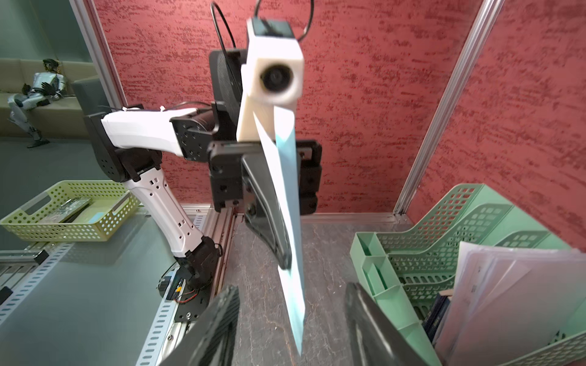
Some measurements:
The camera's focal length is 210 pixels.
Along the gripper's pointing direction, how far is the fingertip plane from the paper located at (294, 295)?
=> Looks like 0.014 metres.
